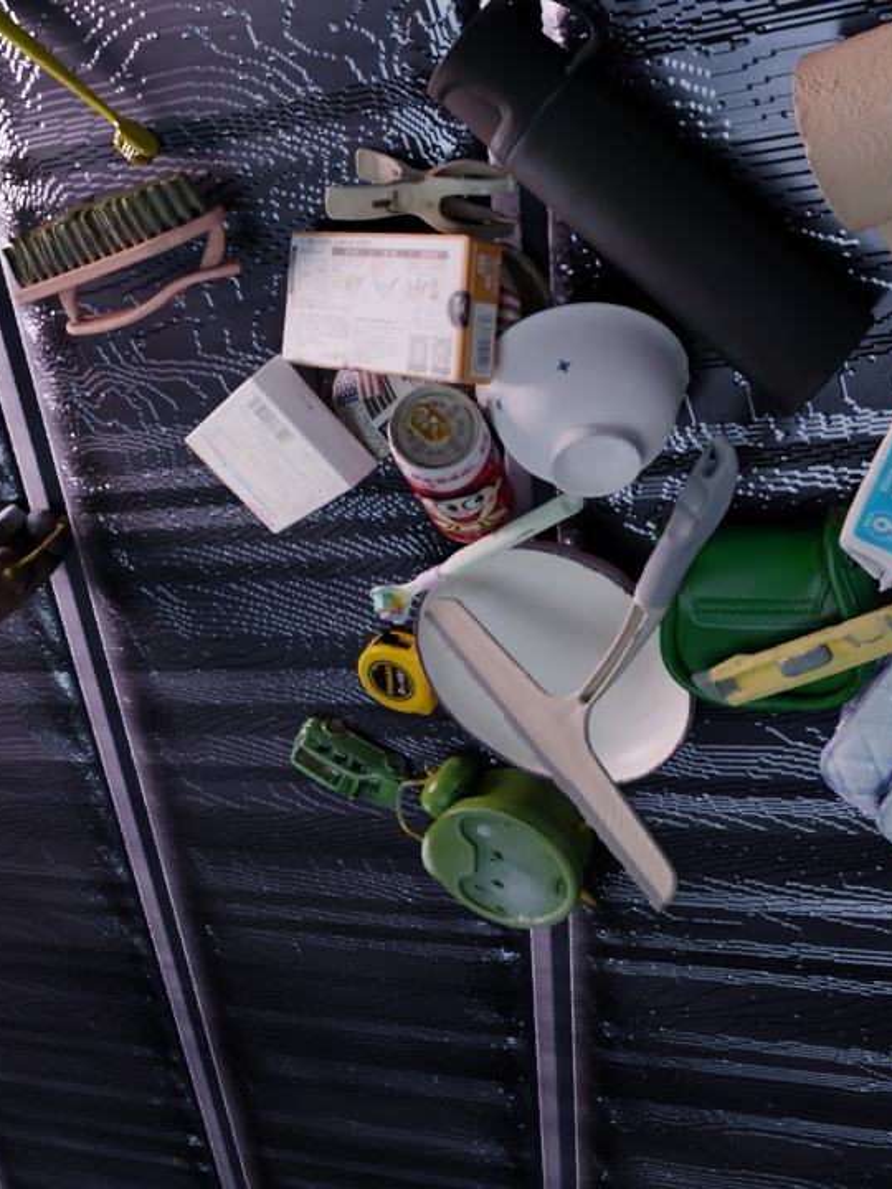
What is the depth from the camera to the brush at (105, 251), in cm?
89.5
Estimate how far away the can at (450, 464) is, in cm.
86.3
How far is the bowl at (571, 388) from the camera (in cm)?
81.8
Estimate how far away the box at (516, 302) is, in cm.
85.5
